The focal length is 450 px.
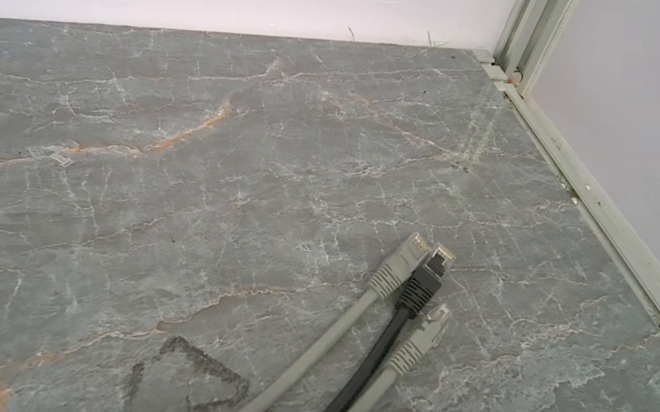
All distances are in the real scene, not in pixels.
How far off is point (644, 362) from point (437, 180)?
0.136 m

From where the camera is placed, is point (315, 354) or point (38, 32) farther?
point (38, 32)

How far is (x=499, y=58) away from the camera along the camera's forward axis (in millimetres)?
471

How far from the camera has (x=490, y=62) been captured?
1.510 ft

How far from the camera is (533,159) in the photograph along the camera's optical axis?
1.071 feet

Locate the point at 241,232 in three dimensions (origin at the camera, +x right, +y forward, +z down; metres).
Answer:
(-0.047, 0.235, 0.014)

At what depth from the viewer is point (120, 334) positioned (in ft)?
0.598

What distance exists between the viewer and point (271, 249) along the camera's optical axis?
0.230 meters

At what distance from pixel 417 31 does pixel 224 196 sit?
0.928ft

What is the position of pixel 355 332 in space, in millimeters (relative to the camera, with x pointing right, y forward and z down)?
(11, 206, 55)

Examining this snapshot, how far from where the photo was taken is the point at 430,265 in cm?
22.6

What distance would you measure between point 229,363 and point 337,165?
0.468ft

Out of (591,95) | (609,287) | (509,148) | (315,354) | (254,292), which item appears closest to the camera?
(315,354)

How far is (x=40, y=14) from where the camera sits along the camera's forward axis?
368 mm

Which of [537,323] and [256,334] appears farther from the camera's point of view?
[537,323]

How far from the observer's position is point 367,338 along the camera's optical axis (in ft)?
0.668

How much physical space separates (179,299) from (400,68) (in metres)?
0.266

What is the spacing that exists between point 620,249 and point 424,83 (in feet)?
0.579

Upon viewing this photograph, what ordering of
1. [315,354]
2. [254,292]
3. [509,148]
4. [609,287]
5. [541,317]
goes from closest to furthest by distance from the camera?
[315,354]
[254,292]
[541,317]
[609,287]
[509,148]

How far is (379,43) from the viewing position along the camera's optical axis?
1.354ft

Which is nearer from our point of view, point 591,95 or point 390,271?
point 390,271

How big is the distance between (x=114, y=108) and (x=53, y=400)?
0.189 metres

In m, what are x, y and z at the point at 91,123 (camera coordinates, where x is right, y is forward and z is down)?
(-0.151, 0.276, -0.048)
